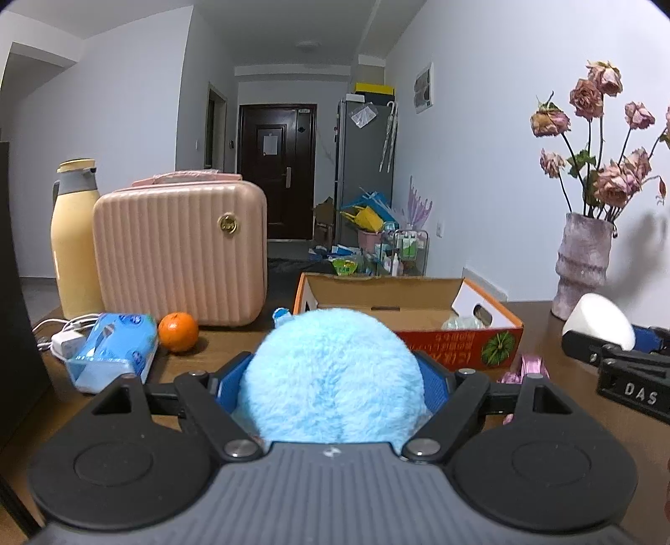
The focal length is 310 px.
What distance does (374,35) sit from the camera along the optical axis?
2.48 metres

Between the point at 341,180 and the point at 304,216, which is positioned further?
the point at 304,216

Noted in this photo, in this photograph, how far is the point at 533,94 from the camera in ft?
2.82

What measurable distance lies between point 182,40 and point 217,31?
0.83m

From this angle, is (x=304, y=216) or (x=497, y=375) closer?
(x=497, y=375)

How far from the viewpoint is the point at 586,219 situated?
48.6 centimetres

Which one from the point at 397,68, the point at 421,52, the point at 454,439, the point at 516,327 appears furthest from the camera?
the point at 397,68

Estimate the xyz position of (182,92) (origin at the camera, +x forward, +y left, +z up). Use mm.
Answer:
(2128, 1309, 1627)

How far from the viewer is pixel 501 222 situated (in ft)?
3.97

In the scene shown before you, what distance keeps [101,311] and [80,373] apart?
0.24 m

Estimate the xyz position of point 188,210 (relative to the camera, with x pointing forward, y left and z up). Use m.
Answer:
(0.421, 0.214, 0.103)

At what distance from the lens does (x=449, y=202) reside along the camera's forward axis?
5.744ft

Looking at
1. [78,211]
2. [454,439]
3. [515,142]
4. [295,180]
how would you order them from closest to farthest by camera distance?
[454,439] < [78,211] < [515,142] < [295,180]

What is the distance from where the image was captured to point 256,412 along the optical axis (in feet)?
0.34

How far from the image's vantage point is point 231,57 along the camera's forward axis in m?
3.28

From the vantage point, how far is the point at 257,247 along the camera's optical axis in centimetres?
46.4

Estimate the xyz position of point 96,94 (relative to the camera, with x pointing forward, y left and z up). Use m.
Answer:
(1.908, 2.227, 1.742)

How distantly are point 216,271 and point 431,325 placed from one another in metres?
0.38

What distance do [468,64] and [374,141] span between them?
5.114ft

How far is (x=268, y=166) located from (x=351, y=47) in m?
2.15

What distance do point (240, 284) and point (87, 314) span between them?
33.2 cm

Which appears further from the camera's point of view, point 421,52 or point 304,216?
point 304,216

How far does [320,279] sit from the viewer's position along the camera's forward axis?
58.5 centimetres
